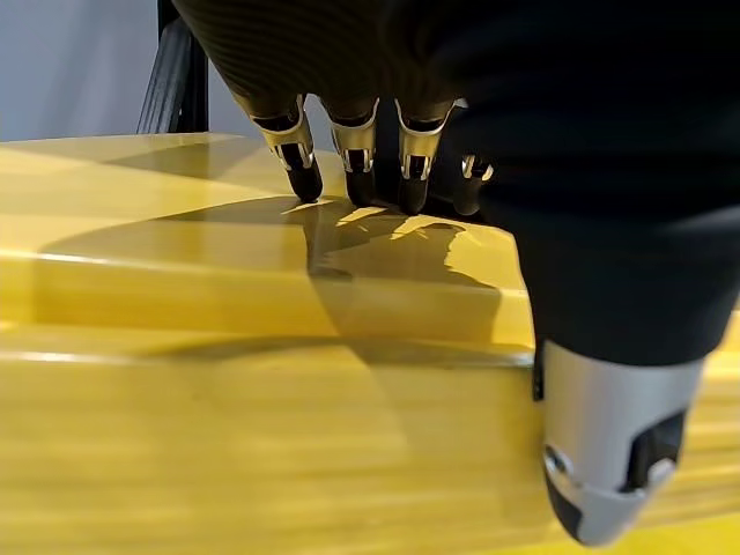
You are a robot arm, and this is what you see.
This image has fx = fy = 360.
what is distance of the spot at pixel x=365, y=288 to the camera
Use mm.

It's 88 millimeters away.

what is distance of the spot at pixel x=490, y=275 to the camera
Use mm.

It's 105 millimeters away.

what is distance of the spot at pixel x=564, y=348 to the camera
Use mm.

It's 64 millimeters away.

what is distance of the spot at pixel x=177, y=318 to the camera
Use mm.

It's 80 millimeters away.

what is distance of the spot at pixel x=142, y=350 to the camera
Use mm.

It's 68 millimeters away.

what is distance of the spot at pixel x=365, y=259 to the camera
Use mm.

It's 103 millimeters away.

